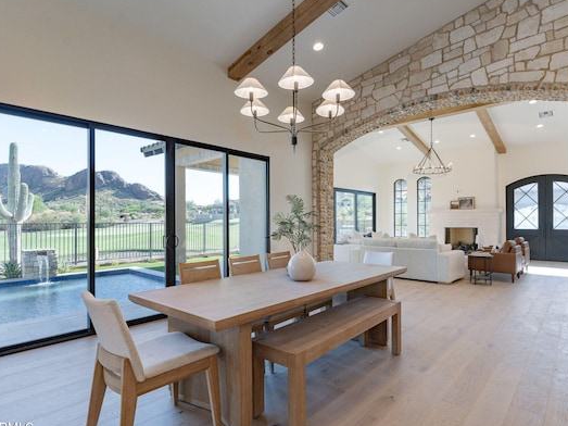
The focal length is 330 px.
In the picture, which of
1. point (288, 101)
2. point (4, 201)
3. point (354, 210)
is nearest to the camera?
point (4, 201)

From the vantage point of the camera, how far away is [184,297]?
88.3 inches

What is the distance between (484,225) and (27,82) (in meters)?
10.3

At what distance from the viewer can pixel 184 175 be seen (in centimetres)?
462

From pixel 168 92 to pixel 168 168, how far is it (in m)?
0.97

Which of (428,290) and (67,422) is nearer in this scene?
(67,422)

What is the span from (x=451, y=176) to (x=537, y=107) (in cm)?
334

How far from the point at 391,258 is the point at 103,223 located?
336 cm

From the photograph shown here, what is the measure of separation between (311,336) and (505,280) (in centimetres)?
585

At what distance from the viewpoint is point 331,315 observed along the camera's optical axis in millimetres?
2669

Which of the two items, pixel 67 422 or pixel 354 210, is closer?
pixel 67 422

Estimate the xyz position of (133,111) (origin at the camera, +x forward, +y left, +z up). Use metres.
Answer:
(4.02, 1.77, 1.19)

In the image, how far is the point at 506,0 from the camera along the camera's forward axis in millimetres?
4316

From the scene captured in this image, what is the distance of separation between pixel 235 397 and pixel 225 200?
3.46m

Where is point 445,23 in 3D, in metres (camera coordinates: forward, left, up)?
(4.80, -2.41, 2.81)

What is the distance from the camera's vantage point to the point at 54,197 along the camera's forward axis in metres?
3.62

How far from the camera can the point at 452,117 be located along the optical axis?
8.03 metres

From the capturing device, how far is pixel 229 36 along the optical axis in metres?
4.39

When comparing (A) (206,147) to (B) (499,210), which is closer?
(A) (206,147)

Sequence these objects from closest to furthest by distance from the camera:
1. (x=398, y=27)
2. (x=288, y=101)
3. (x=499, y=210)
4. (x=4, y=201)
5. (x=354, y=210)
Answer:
(x=4, y=201) → (x=398, y=27) → (x=288, y=101) → (x=499, y=210) → (x=354, y=210)

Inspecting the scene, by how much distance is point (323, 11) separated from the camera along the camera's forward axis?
12.8 feet

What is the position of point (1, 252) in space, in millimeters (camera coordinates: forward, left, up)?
(3330, 2697, -383)

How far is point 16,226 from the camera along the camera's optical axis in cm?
341
